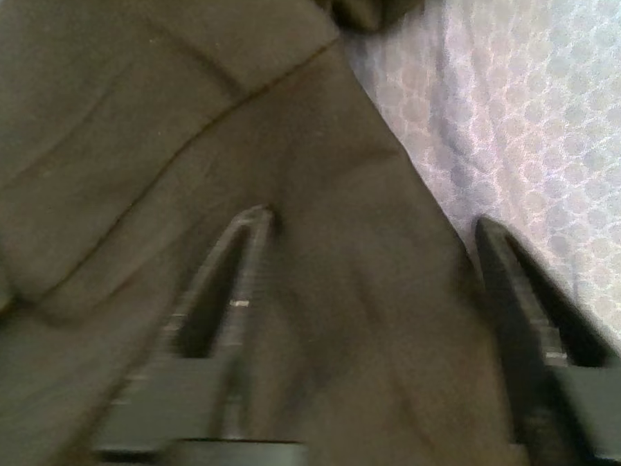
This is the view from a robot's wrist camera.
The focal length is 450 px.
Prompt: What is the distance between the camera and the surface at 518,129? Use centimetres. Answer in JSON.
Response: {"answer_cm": 13.8}

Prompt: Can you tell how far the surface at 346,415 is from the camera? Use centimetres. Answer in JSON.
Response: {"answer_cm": 12.0}

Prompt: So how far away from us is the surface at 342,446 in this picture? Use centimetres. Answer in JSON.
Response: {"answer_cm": 12.0}

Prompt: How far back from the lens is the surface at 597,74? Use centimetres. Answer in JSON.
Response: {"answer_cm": 13.7}

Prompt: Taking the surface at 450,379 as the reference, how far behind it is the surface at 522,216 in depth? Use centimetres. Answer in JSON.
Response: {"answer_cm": 2.1}

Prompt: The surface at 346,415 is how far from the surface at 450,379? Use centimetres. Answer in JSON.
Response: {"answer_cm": 3.0}

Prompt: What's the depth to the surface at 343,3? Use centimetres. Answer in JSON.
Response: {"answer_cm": 12.4}

